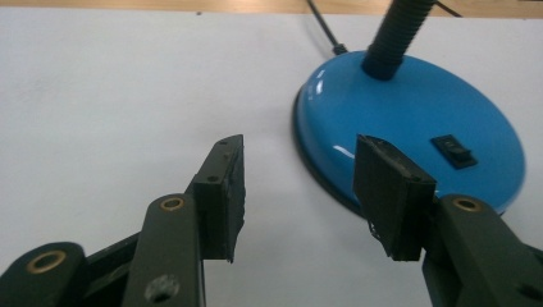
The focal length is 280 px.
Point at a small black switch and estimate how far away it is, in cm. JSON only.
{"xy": [452, 149], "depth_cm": 14.6}
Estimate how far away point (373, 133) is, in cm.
15.1
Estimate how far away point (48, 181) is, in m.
0.135
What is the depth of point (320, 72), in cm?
18.0
